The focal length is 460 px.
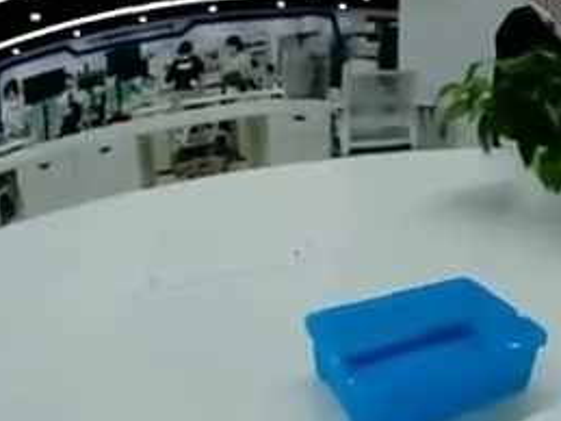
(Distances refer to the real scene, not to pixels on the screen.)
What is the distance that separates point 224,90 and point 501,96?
15.362ft

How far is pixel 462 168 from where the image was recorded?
1047 mm

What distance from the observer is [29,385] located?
1.327ft

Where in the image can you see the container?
(403, 393)

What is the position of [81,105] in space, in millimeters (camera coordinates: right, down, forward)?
(-2382, -1316, 4984)

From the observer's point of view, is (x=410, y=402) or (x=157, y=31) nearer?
(x=410, y=402)

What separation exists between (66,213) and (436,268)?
851 millimetres

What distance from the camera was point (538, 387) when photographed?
12.47 inches

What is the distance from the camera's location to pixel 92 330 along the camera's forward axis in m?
0.491

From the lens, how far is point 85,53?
488.4 centimetres

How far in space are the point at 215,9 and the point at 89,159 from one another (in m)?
3.112

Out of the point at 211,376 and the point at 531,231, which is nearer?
the point at 211,376

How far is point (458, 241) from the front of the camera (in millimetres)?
620

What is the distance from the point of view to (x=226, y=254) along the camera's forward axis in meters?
0.648

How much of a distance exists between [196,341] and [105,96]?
5208 mm

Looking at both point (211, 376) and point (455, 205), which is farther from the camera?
point (455, 205)

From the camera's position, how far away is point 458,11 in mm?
2913

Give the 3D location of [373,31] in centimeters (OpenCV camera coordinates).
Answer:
(96.1, -210.4, 495.6)
